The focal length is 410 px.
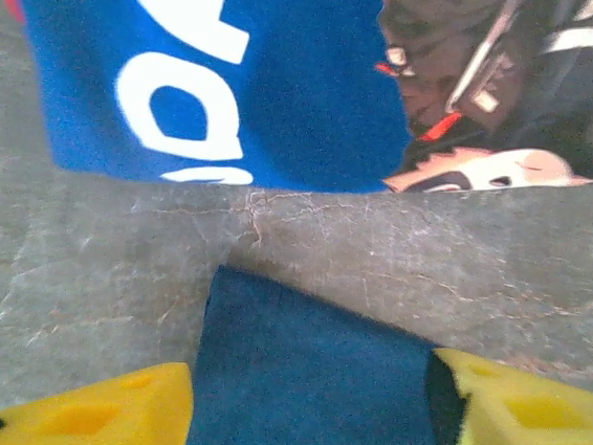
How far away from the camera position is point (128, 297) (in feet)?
0.51

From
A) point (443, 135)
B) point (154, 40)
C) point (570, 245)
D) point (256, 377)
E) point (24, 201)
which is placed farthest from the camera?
point (570, 245)

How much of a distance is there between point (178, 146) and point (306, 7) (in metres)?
0.04

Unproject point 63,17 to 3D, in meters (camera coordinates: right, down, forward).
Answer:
(-0.044, -0.038, 0.077)

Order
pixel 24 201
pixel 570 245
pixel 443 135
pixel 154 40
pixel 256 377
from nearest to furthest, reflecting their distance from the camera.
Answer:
pixel 154 40, pixel 443 135, pixel 24 201, pixel 256 377, pixel 570 245

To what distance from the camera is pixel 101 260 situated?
0.15m

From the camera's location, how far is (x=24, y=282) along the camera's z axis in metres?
0.15

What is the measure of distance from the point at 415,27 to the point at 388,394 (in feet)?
0.49

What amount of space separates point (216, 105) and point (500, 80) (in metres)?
0.07

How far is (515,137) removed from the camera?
107 millimetres

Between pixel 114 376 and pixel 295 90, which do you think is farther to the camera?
pixel 114 376

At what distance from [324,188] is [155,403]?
0.235 ft

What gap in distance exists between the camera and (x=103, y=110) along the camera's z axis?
9.2 centimetres

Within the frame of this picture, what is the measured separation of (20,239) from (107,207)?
3.1cm

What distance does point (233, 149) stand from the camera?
10.3 centimetres

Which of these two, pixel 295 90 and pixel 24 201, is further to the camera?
pixel 24 201

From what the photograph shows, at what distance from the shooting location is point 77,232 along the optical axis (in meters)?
0.15

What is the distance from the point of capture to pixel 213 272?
163mm

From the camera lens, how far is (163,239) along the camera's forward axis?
0.518 feet

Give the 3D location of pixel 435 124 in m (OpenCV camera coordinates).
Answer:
(0.035, -0.025, 0.103)

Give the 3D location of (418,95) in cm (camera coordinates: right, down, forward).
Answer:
(2.9, -3.0, 9.8)

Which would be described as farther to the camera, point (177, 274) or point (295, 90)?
point (177, 274)

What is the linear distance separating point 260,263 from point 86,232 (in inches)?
2.59
